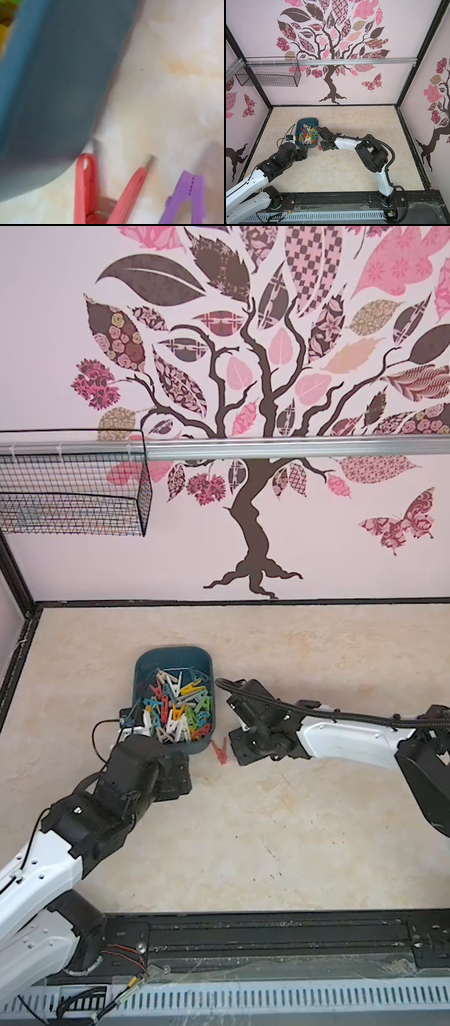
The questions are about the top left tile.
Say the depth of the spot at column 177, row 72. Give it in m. Roughly 0.114 m.
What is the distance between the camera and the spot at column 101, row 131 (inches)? Close to 5.0 in.
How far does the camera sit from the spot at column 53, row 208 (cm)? Its depth is about 13.4 cm.
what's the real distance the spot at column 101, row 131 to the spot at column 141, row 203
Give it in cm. Roughly 3.8 cm.
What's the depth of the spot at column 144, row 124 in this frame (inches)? The depth is 4.6 in.
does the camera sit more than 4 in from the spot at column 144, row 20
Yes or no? yes
